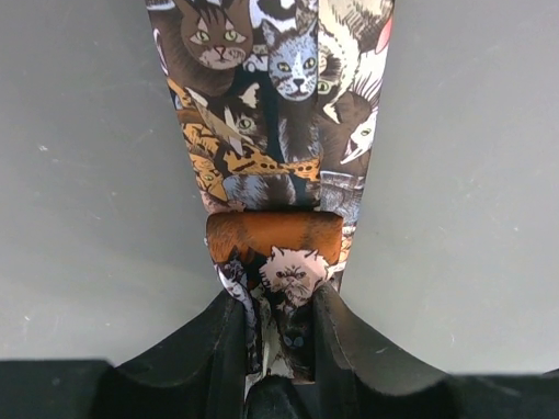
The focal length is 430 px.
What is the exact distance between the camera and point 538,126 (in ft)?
0.361

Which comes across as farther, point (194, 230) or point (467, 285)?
point (467, 285)

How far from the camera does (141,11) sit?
87 millimetres

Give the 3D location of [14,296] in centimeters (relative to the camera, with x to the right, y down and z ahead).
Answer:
(-9.9, 3.2, 15.6)

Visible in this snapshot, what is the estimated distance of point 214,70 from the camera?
8.5 centimetres

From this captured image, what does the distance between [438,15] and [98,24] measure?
7.0 centimetres

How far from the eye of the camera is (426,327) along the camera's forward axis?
0.594ft

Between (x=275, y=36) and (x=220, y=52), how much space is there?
1.1cm

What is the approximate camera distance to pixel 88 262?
5.64 inches

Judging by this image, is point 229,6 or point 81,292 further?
point 81,292

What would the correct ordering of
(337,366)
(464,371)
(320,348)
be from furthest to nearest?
(320,348) > (337,366) > (464,371)

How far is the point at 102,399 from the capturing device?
0.036 meters

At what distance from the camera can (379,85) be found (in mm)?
92

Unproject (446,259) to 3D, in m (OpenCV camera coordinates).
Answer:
(0.058, 0.017, 0.148)

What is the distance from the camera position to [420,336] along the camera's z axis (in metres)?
0.186

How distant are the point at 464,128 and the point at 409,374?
0.287ft

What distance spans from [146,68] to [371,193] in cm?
6.8

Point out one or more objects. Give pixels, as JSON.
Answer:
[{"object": "tie", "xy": [272, 98]}]
